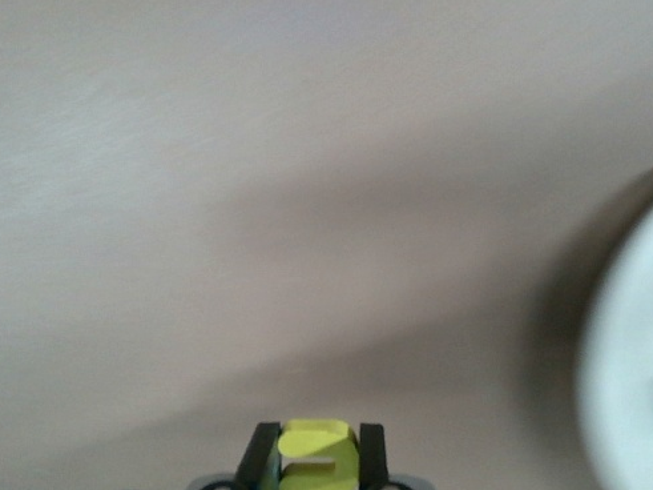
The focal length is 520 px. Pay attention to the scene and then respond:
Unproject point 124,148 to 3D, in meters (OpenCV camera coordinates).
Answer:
(-0.078, -0.037, 0.206)

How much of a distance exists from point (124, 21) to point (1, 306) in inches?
4.84

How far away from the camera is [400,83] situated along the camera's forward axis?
0.206 meters

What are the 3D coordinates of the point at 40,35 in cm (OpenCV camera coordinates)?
(-10.6, -7.7, 19.9)

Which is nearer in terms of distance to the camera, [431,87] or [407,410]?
[431,87]

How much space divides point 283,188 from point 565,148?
0.119 metres

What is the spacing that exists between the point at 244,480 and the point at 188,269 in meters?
0.108

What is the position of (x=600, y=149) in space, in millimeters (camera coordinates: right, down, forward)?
(116, -40, 213)

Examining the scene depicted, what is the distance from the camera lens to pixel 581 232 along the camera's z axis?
0.218m

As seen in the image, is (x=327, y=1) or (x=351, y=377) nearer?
(x=327, y=1)

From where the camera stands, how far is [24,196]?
20.8 centimetres

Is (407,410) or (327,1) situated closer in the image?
(327,1)

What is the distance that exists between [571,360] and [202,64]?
0.202 metres

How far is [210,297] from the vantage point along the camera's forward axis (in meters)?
0.217

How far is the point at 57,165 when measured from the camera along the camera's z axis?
0.206 metres

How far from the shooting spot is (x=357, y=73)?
205 mm

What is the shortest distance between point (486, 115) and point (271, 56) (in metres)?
0.089

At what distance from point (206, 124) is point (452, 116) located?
0.322 ft

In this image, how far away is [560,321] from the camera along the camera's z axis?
8.82 inches

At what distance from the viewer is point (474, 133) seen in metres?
0.210

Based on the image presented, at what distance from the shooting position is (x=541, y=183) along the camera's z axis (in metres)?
0.214
